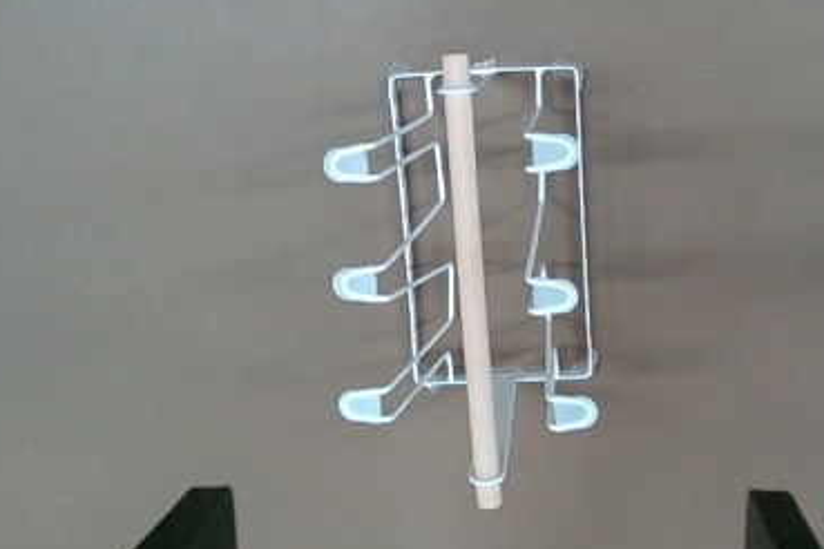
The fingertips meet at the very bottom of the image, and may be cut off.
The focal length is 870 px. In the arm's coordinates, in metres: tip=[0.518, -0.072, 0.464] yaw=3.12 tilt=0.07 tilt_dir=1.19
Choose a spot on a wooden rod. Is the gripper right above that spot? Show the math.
Wooden rod: pixel (456, 65)
Going straight down, the gripper lands at: (547, 201)
Gap right in the picture ≈ -0.039 m
Gap up in the picture ≈ 0.094 m
Picture right, in the arm's axes = (cos(yaw), sin(yaw)) = (cos(3.12), sin(3.12)) = (-1.000, 0.022)
Picture up, in the arm's axes = (-sin(yaw), cos(yaw)) = (-0.022, -1.000)
Move = gap right × picture right + gap up × picture up = -0.039 × (-1.000, 0.022) + 0.094 × (-0.022, -1.000) = (0.037, -0.095) m
New position = tip + move = (0.518, -0.072) + (0.037, -0.095) = (0.555, -0.167) m
Length of the move = √(0.037² + (-0.095)²) = 0.102 m
Lined up (within 0.02 m)? 0.102 ≥ 0.02, so no
